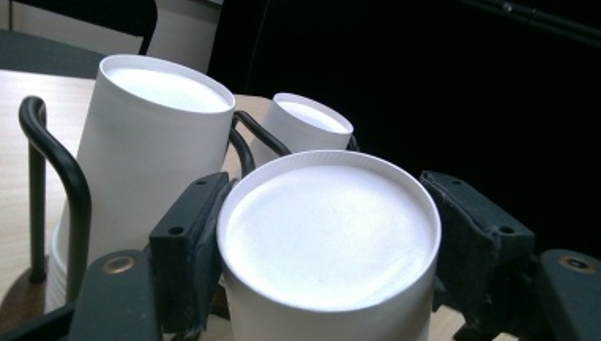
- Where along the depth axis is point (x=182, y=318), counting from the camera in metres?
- about 0.073 m
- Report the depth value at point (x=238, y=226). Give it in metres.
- about 0.084 m
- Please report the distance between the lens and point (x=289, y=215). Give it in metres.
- about 0.087 m
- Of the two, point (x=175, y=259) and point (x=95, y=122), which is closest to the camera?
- point (x=175, y=259)
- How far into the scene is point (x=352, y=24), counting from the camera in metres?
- about 1.250 m
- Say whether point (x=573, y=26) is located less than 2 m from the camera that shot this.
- yes
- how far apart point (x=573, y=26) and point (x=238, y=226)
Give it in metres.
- about 1.111 m
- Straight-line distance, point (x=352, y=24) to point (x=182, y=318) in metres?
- about 1.321 m
